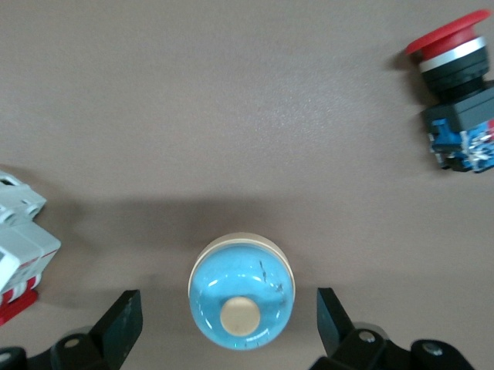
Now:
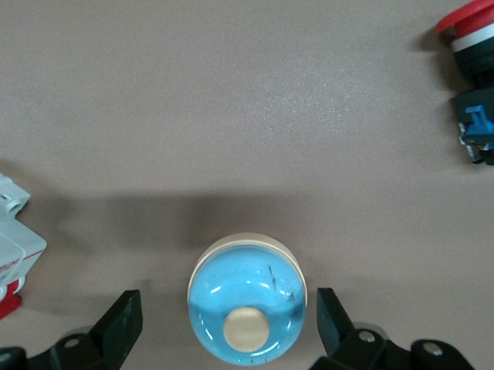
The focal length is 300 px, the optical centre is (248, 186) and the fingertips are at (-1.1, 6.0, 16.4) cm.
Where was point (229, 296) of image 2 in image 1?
[224, 288]
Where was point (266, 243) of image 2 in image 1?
[258, 242]
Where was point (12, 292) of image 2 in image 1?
[30, 287]
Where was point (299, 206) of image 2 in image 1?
[288, 209]
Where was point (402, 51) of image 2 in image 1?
[377, 70]
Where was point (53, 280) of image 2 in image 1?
[67, 277]
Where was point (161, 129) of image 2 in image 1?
[164, 140]
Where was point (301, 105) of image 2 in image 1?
[288, 118]
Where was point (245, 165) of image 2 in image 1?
[239, 172]
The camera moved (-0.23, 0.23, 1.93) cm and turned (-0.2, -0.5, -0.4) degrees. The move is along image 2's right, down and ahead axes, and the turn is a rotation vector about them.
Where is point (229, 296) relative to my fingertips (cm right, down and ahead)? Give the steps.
Same point in image 1: (224, 288)
Lens distortion: small
With the camera's turn undone = (224, 288) rotated by (0.2, 0.5, 0.4) degrees = (226, 287)
Disparity in y = 287 - 296 = -9 px, too small to triangulate
Depth by eye: about 13.2 cm
Right of the camera = (x - centre x) * depth / focal length = (229 - 248) * 13.2 / 300 = -0.8 cm
Down from the camera = (y - centre y) * depth / focal length = (296 - 186) * 13.2 / 300 = 4.8 cm
From the fingertips = (right, down, depth) - fingertips = (-0.8, 4.8, 13.2) - (-1.1, 6.0, 16.4) = (0.3, -1.2, -3.2) cm
Between the fingers? maybe
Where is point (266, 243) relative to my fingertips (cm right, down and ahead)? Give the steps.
Same point in image 1: (258, 242)
Lens distortion: small
With the camera's turn undone = (258, 242) rotated by (0.2, 0.5, 0.4) degrees = (260, 241)
Disparity in x = 260 - 266 = -6 px, too small to triangulate
Depth by eye: about 15.5 cm
Right of the camera = (x - centre x) * depth / focal length = (266 - 248) * 15.5 / 300 = 0.9 cm
Down from the camera = (y - centre y) * depth / focal length = (243 - 186) * 15.5 / 300 = 2.9 cm
From the fingertips = (right, down, depth) - fingertips = (0.9, 2.9, 15.5) - (-1.1, 6.0, 16.4) = (2.0, -3.1, -0.9) cm
Between the fingers? no
